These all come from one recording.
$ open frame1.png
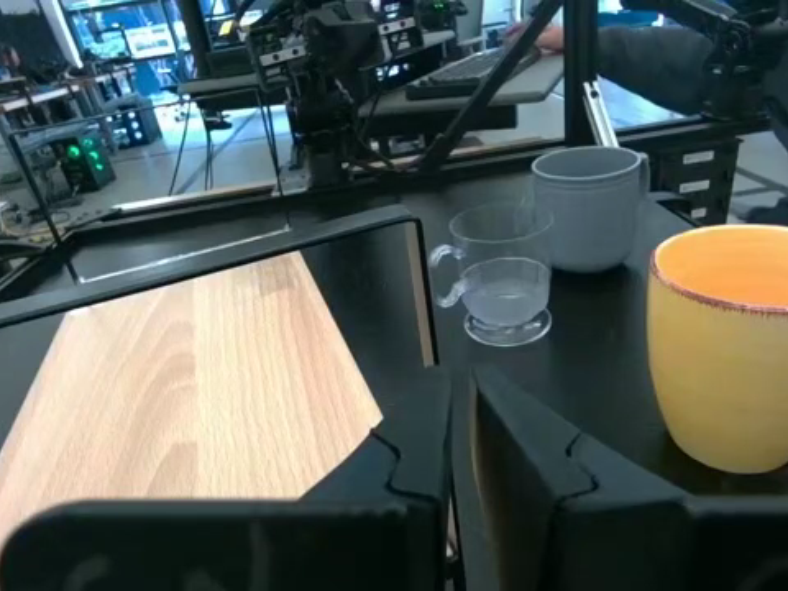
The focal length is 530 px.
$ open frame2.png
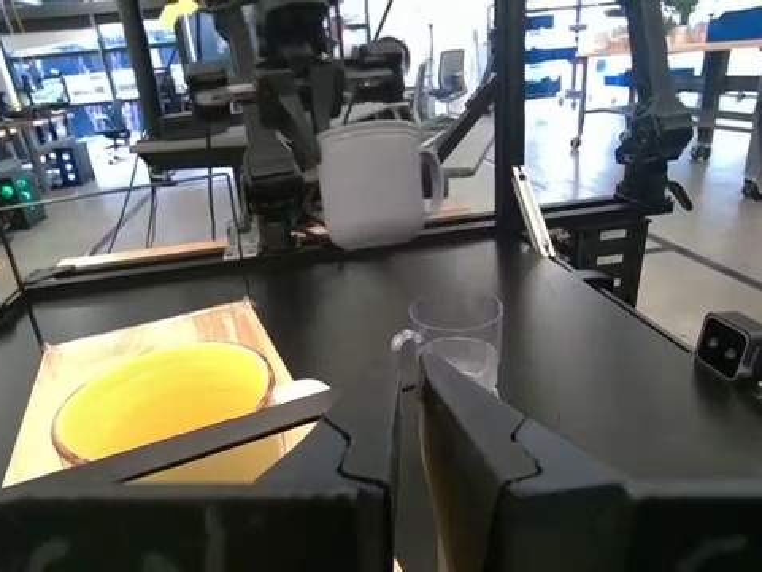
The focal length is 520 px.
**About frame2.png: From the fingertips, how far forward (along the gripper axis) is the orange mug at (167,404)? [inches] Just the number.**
4.6

